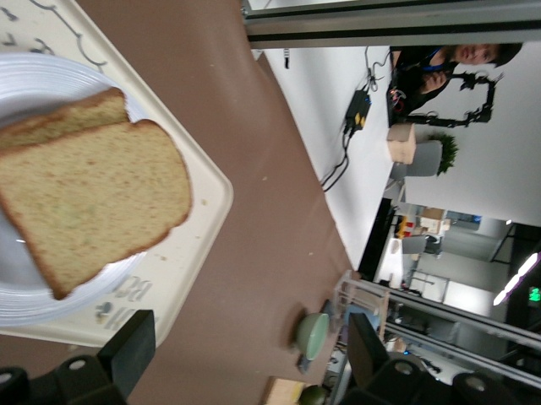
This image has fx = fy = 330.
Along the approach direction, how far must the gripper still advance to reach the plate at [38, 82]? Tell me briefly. Around 9.6cm forward.
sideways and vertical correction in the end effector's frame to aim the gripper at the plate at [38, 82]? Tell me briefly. Move 16.8cm left and 14.9cm up.
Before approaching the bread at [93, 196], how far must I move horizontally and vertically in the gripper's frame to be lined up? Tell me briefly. Shift 13.2cm left and 6.2cm up.
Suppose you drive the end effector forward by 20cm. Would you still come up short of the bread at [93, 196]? no
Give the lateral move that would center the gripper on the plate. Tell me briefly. Roughly 16.8cm left for the plate.
